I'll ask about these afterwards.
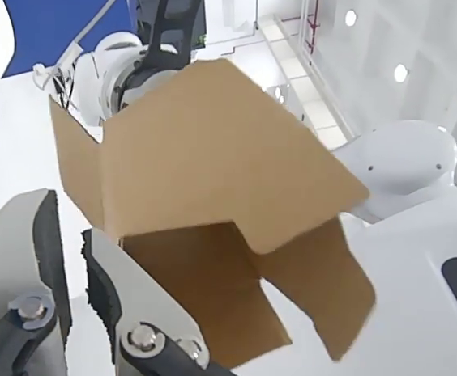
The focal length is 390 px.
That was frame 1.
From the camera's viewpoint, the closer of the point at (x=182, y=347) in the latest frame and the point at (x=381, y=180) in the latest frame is the point at (x=182, y=347) in the latest frame.
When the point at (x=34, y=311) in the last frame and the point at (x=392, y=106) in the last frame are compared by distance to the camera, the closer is the point at (x=34, y=311) in the last frame.
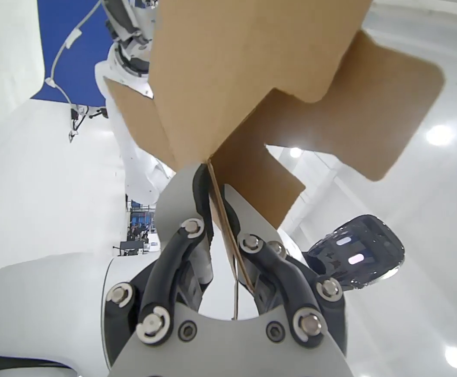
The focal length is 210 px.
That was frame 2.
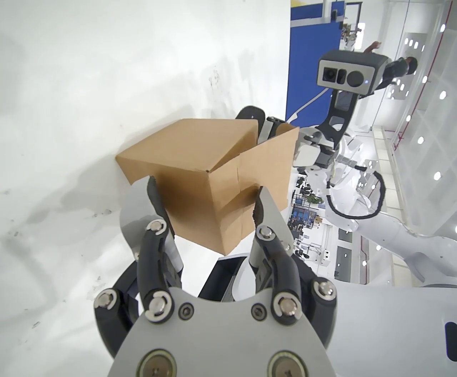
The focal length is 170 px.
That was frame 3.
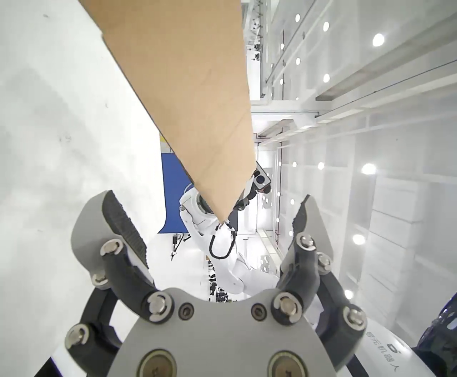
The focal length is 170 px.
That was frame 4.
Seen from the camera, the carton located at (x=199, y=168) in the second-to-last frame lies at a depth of ninety-three millimetres.
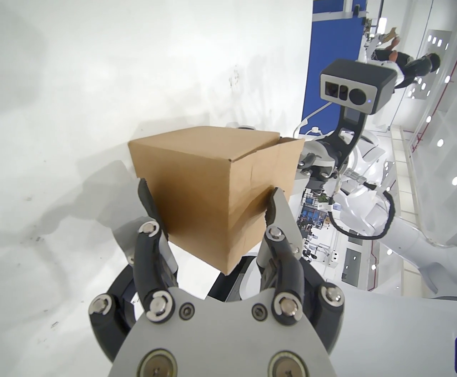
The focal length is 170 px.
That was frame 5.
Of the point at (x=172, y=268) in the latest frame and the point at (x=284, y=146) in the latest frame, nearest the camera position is the point at (x=172, y=268) in the latest frame.
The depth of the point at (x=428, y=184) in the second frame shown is three thousand four hundred seventy-four millimetres.
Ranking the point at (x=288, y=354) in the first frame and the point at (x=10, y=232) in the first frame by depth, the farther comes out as the point at (x=288, y=354) in the first frame.
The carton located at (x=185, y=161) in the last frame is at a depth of ninety-six millimetres.
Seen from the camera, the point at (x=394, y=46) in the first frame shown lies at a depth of six thousand eight hundred seven millimetres.
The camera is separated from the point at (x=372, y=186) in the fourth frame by four thousand three hundred sixty-five millimetres.
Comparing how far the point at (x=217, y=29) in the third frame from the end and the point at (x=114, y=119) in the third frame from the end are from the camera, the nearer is the point at (x=114, y=119) in the third frame from the end.
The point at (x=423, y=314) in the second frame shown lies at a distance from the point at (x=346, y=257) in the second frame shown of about four thousand five hundred sixty-one millimetres.
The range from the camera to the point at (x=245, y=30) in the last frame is one hundred eighty-six millimetres.
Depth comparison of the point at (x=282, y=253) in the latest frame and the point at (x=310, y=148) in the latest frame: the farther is the point at (x=310, y=148) in the latest frame.
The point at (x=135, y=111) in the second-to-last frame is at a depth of four hundred fifty-six millimetres.
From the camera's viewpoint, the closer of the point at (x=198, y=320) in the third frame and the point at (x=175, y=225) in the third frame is the point at (x=198, y=320) in the third frame.
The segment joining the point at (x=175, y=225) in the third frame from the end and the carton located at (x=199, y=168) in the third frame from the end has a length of sixty-three millimetres.
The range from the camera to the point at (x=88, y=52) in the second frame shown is eight hundred eighty-eight millimetres.
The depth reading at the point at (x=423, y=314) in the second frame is three thousand two hundred twenty-seven millimetres.
